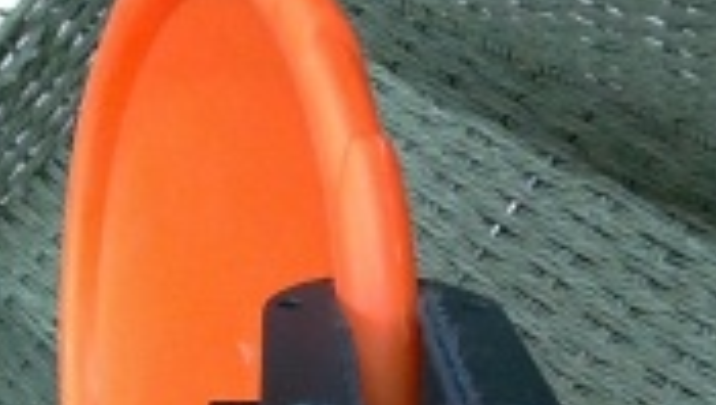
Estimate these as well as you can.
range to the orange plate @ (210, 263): 20 cm.
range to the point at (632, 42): 29 cm.
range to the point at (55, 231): 37 cm.
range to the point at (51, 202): 38 cm.
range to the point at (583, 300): 30 cm.
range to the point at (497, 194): 32 cm.
